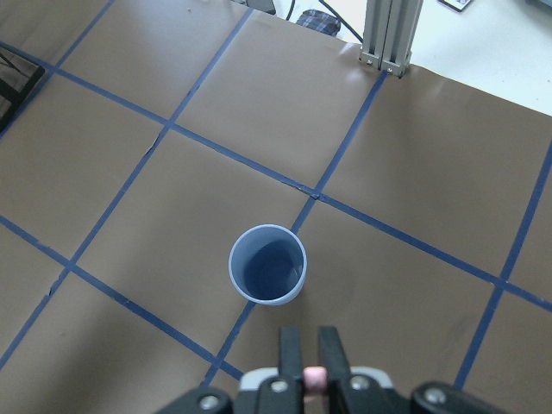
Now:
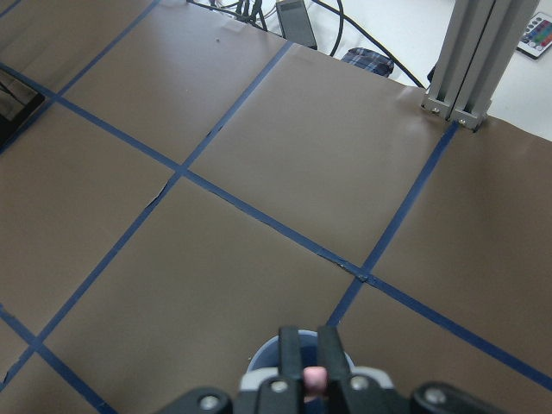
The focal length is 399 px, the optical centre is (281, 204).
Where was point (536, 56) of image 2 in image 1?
[460, 9]
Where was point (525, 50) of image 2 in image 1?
[451, 4]
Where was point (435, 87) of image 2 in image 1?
[366, 43]
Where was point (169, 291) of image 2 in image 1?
[169, 218]
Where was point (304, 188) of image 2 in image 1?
[268, 132]
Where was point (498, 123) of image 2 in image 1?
[419, 70]
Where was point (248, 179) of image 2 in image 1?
[224, 128]
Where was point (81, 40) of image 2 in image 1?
[68, 15]
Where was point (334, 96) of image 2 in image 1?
[289, 54]
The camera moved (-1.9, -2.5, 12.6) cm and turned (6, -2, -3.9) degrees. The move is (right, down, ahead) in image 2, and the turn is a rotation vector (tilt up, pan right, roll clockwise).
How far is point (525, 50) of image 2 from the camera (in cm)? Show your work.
Same point in image 1: (451, 4)
Lens distortion: small
With the camera's turn undone = (451, 4) rotated by (-6, 2, 3.9) degrees = (471, 63)
Disparity in x = 471 − 525 = -54 px
Pixels from centre = 471 − 281 = 190 px
Depth = (focal length × move right − pixels from centre × move ahead) ÷ disparity = (399 × (-1.9) − 190 × 12.6) ÷ (-54) = (-758.1 − 2394) ÷ (-54) = -3152.1 ÷ (-54) = 58.4 cm
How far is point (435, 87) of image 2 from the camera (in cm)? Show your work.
Same point in image 1: (366, 43)
Lens distortion: small
With the camera's turn undone = (366, 43) rotated by (-6, 2, 3.9) degrees = (387, 95)
Disparity in x = 387 − 435 = -48 px
Pixels from centre = 387 − 281 = 106 px
Depth = (focal length × move right − pixels from centre × move ahead) ÷ disparity = (399 × (-1.9) − 106 × 12.6) ÷ (-48) = (-758.1 − 1335.6) ÷ (-48) = -2093.7 ÷ (-48) = 43.6 cm
